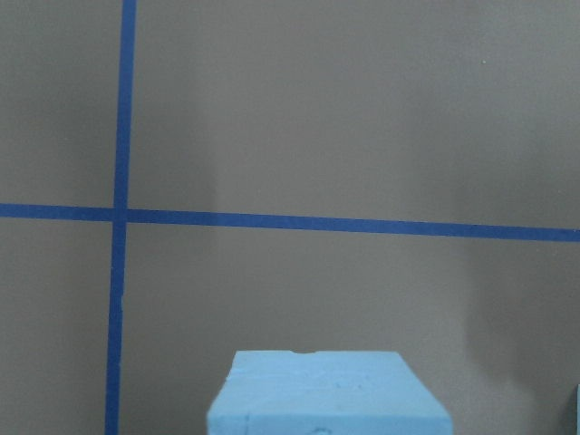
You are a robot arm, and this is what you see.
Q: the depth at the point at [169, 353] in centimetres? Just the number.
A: 31.5
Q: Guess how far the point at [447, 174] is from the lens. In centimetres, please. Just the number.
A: 32.3
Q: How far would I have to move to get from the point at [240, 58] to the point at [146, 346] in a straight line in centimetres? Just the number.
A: 22.6
